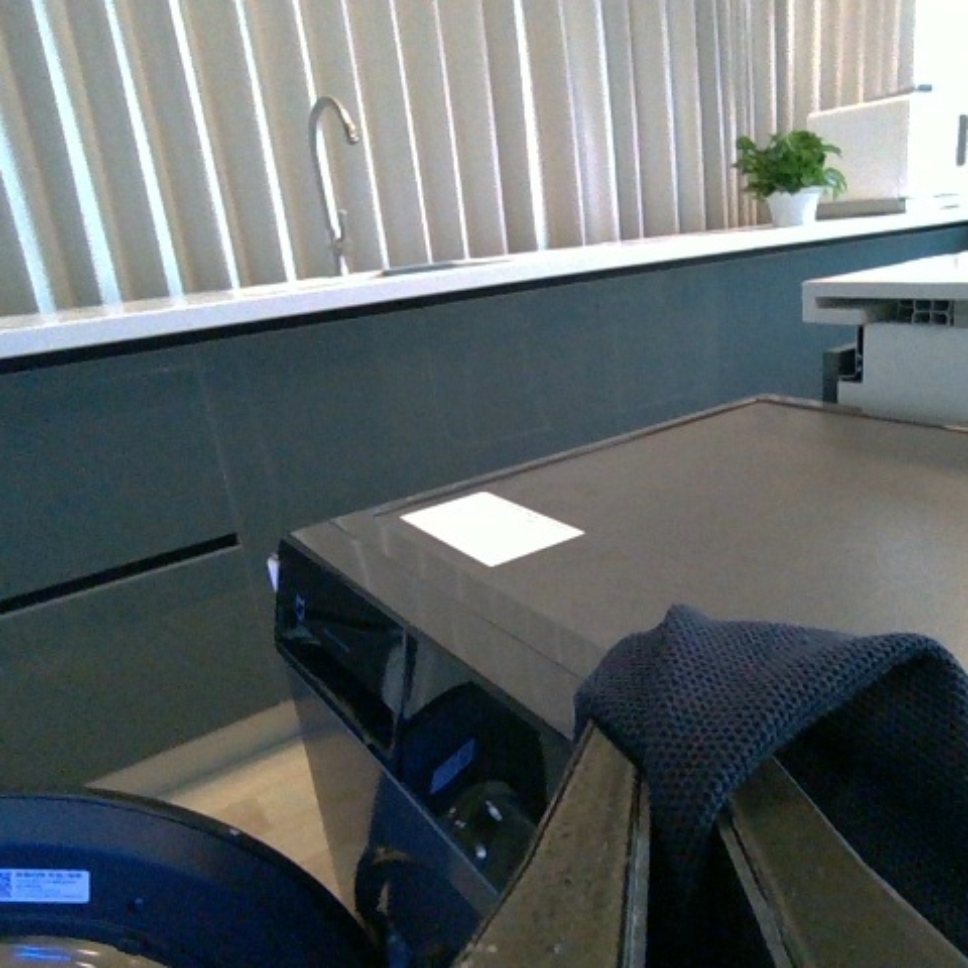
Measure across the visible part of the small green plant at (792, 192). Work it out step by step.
Physical span ≈ 26.5 cm
Opposite edges: (784, 133), (797, 225)
Span in pixels = √((797 - 784)² + (225 - 133)²) = 93 px
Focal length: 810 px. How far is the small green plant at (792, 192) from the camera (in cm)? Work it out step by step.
Depth = focal length × physical span / span in pixels = 810 × 26.5 / 93 = 230.8 cm
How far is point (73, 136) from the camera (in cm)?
152.6
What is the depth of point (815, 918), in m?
0.06
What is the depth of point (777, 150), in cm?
236.3
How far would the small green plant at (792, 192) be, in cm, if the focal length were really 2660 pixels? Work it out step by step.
Depth = focal length × physical span / span in pixels = 2660 × 26.5 / 93 = 758.0 cm
